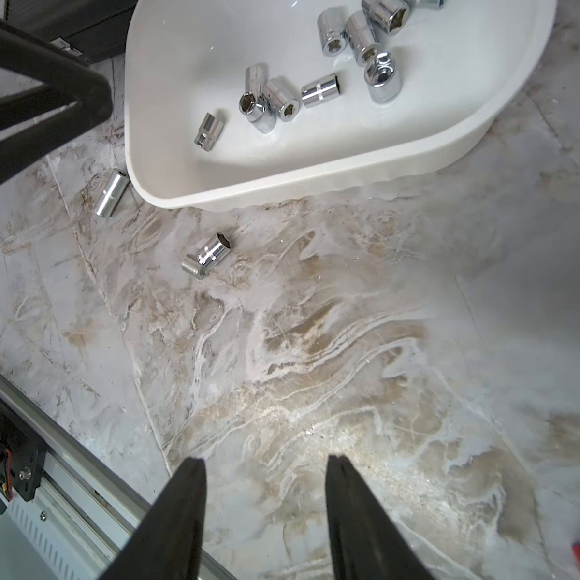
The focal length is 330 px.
- So is the chrome socket at column 333, row 37 left of the fingers, or right of them? Answer in JSON.
- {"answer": "right"}
- The chrome socket at column 333, row 37 — how far ahead of the fingertips along the approach axis? I need it in mm. Answer in JSON.
- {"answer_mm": 205}
- Up or down, in the image from the gripper's camera, to point the fingers at the chrome socket at column 333, row 37? Answer in JSON.
- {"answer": "up"}
